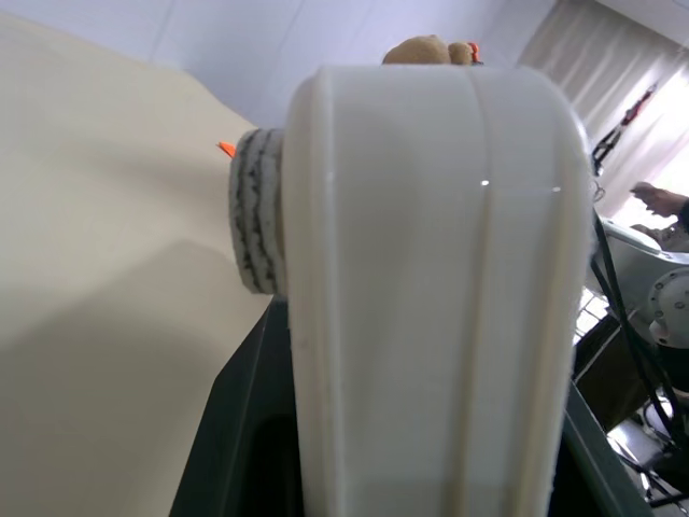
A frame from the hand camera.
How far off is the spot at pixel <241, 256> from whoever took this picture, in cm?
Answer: I'd say 6.4 centimetres.
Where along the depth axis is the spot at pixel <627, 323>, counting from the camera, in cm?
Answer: It's 31.7 centimetres away.
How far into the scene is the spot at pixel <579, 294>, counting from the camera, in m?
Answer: Looks like 0.061 metres.
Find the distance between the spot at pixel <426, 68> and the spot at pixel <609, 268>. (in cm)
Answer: Roughly 30.1 centimetres.
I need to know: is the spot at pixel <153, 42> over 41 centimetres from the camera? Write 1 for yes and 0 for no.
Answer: 1
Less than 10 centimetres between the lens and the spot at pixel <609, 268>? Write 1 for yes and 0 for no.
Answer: 0
